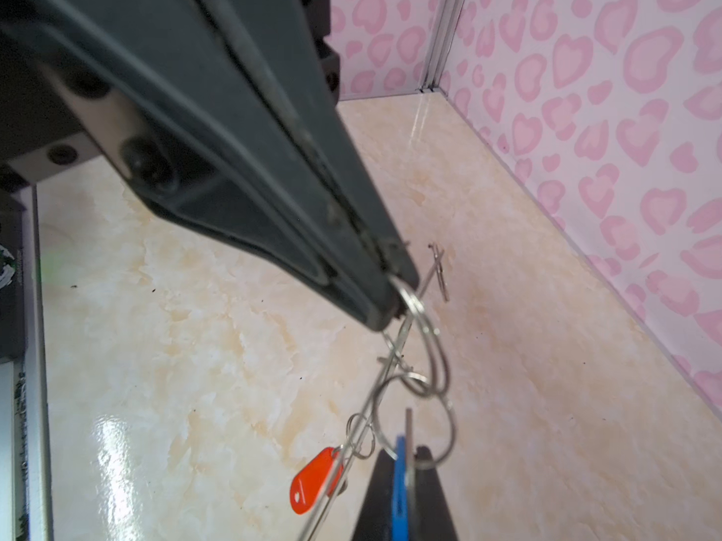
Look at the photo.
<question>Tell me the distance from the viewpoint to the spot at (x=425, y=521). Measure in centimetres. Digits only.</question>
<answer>6.5</answer>
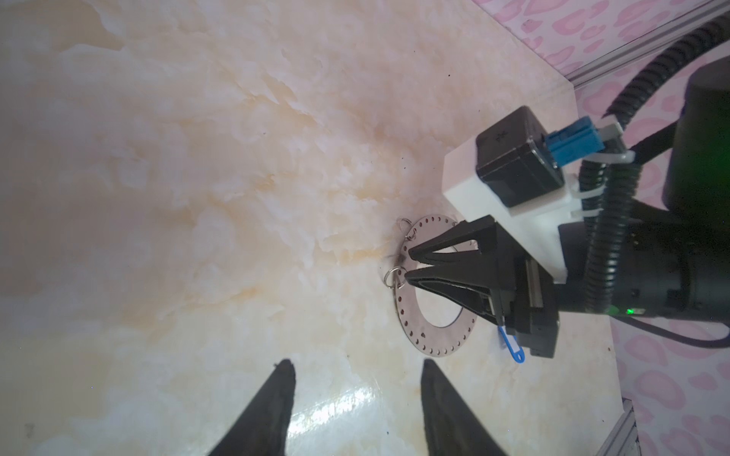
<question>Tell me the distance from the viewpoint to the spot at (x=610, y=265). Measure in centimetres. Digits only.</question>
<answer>11.0</answer>
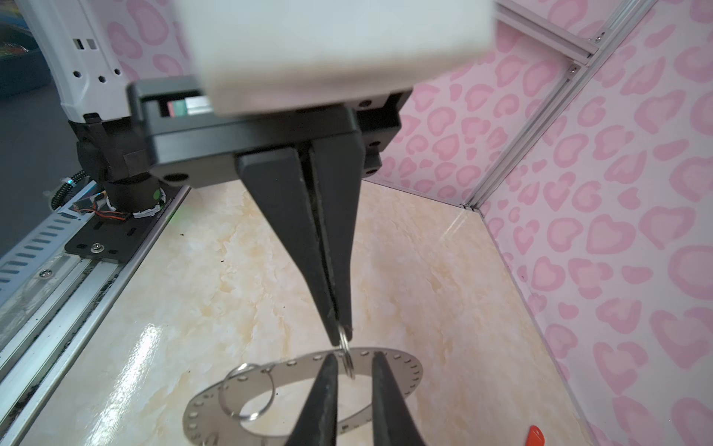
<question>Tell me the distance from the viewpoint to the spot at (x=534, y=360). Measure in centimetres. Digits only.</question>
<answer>45.6</answer>
